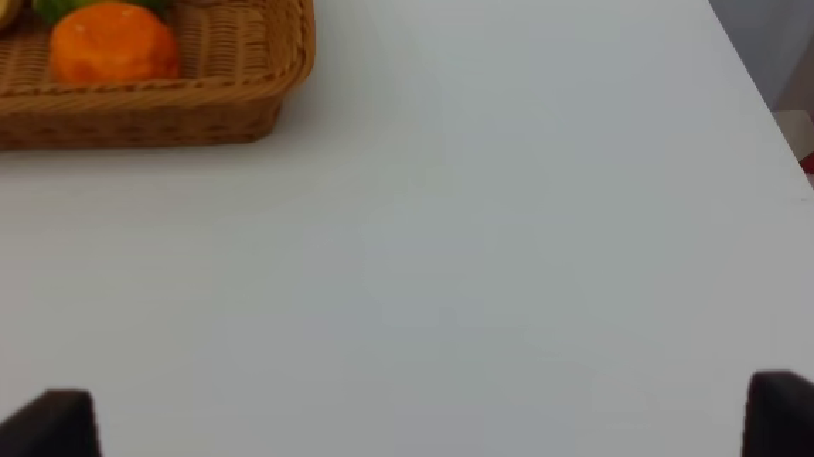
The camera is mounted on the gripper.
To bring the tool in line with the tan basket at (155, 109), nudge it left.
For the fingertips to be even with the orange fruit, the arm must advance 0.401 m.
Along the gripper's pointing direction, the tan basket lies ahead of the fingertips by 0.363 m.
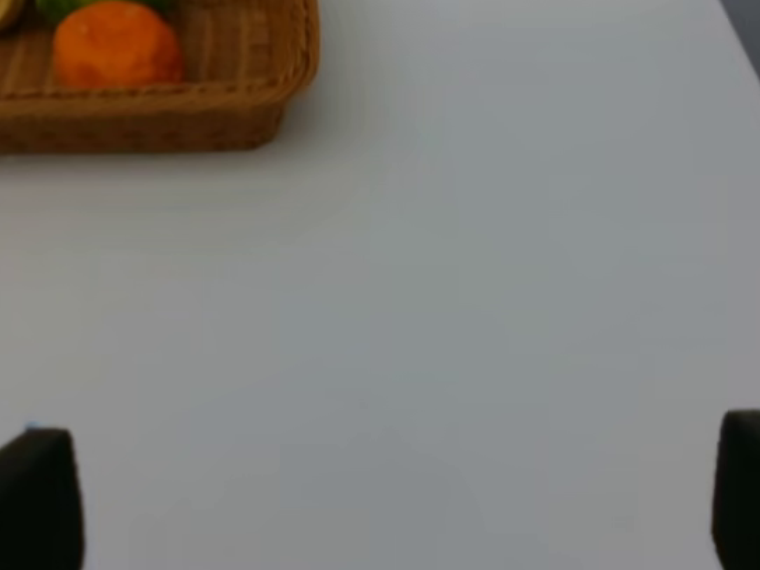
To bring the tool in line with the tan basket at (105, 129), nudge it left.
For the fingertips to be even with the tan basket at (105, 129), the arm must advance 0.390 m.
